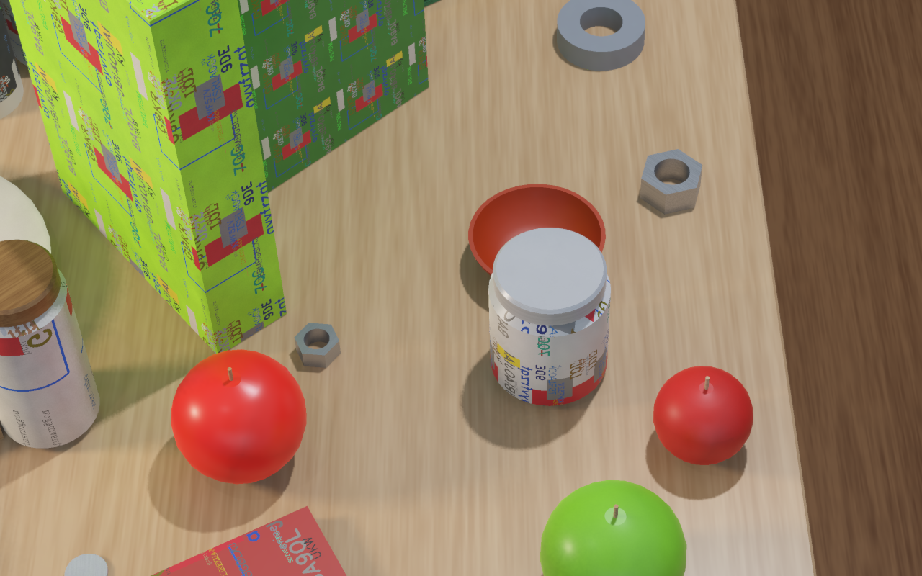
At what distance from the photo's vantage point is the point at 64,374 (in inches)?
45.45

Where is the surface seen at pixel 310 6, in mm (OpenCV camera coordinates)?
(-99, -185, 1253)

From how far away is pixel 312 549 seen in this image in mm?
1137

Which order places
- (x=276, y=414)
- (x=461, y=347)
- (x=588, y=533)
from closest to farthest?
(x=588, y=533), (x=276, y=414), (x=461, y=347)

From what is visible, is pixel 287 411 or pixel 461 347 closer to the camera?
pixel 287 411

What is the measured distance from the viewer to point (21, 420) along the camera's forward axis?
3.854 feet

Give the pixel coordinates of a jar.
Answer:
(549,316)

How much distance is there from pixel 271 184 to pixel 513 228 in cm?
17.5

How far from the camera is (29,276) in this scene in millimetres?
1114

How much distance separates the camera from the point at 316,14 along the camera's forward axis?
4.140 ft

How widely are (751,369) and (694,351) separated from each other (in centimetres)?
3.9

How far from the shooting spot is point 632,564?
1056 mm

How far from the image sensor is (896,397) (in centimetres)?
229.0

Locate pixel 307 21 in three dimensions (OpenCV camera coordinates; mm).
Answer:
(-102, -176, 1260)

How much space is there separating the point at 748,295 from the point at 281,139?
0.336 metres

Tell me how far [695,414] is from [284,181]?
36.6 centimetres

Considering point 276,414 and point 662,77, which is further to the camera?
point 662,77

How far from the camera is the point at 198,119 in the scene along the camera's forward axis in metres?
1.094
